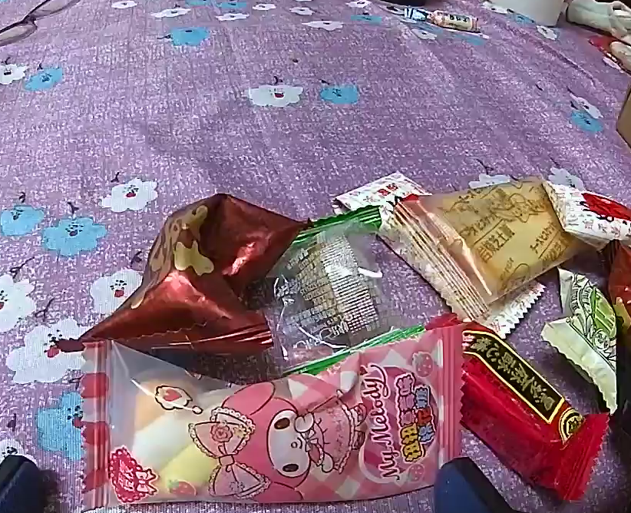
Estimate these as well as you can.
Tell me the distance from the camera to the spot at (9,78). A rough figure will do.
22 cm

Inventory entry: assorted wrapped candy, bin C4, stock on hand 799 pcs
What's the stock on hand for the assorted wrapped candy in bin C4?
Stock on hand is 799 pcs.

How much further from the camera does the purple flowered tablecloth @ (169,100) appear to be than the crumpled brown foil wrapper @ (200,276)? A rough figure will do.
10 cm

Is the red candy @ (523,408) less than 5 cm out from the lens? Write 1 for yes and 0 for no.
0

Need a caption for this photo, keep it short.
Assorted wrapped sweets on a purple floral cloth, seen from a gripper camera.

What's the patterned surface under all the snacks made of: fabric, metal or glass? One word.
Fabric

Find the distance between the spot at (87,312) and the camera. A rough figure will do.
13 cm

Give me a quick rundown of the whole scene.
A bunch of individually wrapped sweets and snacks is piled on a purple cloth with white and blue flower shapes. A pink My Melody packet is at the front, with shiny reddish-brown, clear, tan and red wrappers behind and beside it. Dark gripper tips show at the bottom edge, and a few other items sit at the far edges.

